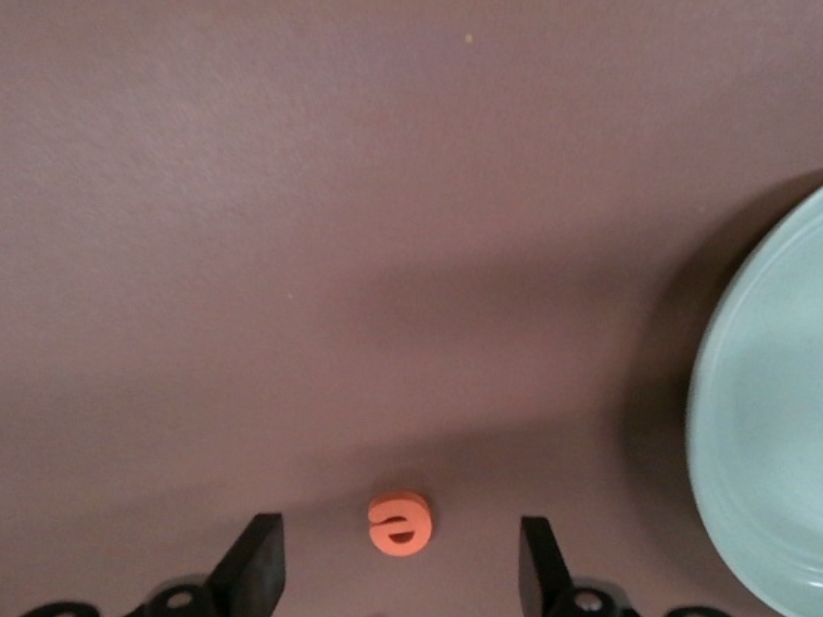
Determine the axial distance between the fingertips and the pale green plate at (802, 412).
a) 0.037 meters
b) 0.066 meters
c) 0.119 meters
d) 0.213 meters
b)
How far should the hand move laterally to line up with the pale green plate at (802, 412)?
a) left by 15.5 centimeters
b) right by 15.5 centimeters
b)
